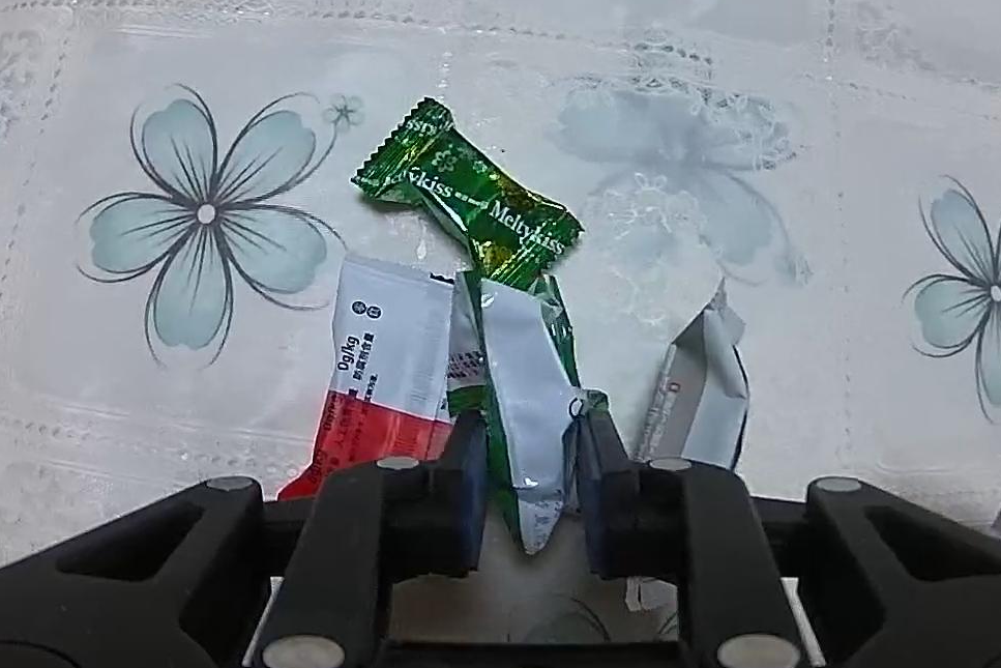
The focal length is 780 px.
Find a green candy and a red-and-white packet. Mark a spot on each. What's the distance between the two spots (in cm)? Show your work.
Green candy: pixel (512, 230), depth ≈ 20.2 cm
Red-and-white packet: pixel (391, 318), depth ≈ 19.5 cm
Offset across the image ≈ 3.8 cm
Depth offset = 20.2 - 19.5 = 0.7 cm
Distance = √(offset across the image² + depth offset²) = √(3.8² + 0.7²) = 3.9 cm
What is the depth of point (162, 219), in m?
0.20
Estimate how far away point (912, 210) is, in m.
0.23
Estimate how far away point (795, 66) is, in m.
0.24
